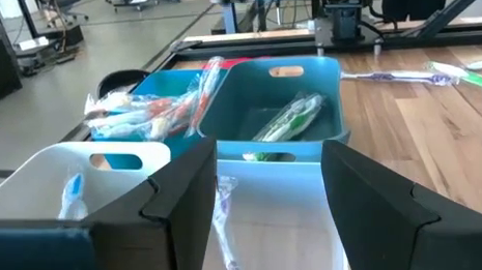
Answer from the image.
Operator: Align with the blue bin at (156, 109): left or right?
Robot: left
Operator: how much further forward from the fingertips to the blue bin at (156, 109)
(in cm)
Robot: 29
